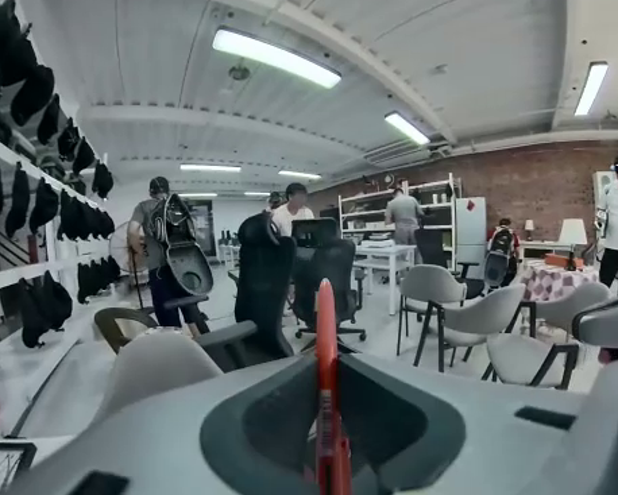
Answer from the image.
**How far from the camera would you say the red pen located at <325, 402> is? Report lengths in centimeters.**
9.1 cm

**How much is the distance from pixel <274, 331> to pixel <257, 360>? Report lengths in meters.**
0.191 m

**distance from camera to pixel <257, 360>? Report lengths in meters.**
0.859 m

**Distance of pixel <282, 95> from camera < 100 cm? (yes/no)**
No

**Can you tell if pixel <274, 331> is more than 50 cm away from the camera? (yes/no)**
Yes

